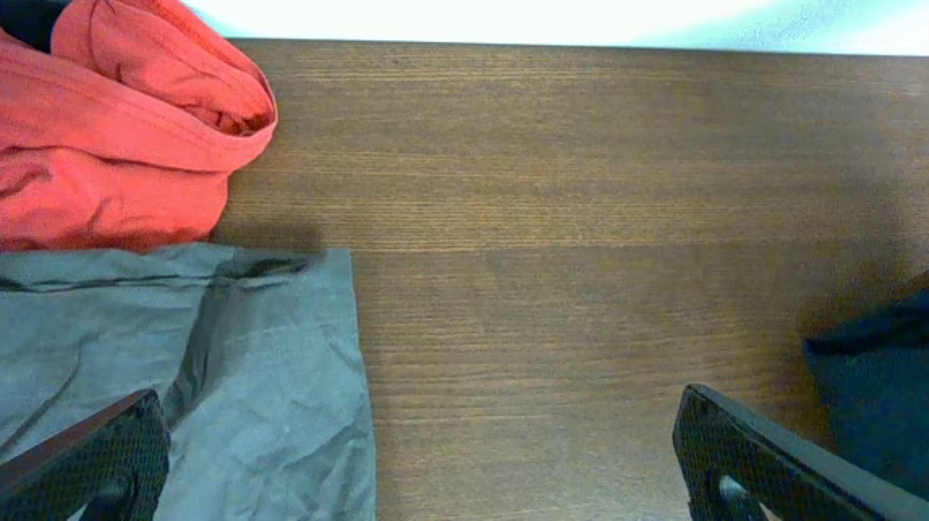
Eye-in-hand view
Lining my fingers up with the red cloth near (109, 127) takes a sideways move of eighteen centimetres to the left.
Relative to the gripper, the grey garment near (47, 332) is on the left.
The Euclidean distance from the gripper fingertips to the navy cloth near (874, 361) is thirty-seven centimetres.
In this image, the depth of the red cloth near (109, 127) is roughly twenty-nine centimetres.
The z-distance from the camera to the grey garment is twenty-six centimetres.
